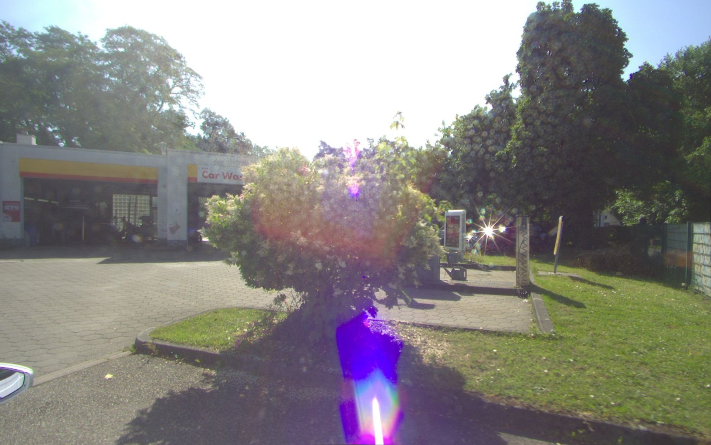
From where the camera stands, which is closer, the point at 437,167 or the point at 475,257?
the point at 475,257

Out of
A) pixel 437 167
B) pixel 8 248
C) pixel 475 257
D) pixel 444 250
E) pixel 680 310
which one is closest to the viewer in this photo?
pixel 444 250

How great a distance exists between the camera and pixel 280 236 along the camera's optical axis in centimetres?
376

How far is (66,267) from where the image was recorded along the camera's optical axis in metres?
10.6

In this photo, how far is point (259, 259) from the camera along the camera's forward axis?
3.76 m

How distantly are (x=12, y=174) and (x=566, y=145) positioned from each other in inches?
927

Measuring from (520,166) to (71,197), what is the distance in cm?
2235

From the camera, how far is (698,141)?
2982cm

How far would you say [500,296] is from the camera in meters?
7.27

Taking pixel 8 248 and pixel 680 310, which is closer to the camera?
pixel 680 310

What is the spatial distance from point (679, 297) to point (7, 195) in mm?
24090

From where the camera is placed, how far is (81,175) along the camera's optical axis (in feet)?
57.0

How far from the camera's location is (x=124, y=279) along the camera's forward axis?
9141mm

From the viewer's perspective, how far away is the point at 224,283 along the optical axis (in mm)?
8729

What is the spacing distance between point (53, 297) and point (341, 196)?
269 inches

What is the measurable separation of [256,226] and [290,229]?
372 millimetres

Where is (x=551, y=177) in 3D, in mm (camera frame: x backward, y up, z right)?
(-14373, 1959, 7717)

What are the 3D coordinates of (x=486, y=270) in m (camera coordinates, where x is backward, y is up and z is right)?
(-11.21, -1.22, 4.03)

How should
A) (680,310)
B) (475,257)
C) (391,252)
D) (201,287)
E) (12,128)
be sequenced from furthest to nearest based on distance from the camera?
(12,128) > (475,257) > (201,287) > (680,310) > (391,252)

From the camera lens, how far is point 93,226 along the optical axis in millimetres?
24908

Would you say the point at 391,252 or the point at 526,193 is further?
the point at 526,193

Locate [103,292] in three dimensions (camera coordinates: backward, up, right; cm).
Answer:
(-761, -127, -529)

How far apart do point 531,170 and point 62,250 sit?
1942cm
